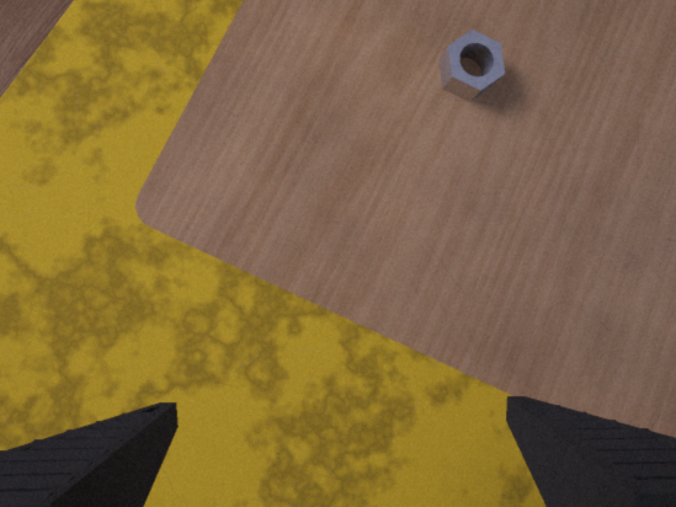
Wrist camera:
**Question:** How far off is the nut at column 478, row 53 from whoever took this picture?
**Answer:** 25.6cm

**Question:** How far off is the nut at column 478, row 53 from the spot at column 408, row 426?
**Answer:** 22.3cm

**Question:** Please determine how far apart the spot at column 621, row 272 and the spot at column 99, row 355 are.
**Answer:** 30.7cm

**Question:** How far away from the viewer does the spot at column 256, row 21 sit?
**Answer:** 25.2cm

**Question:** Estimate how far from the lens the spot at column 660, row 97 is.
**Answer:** 27.4cm

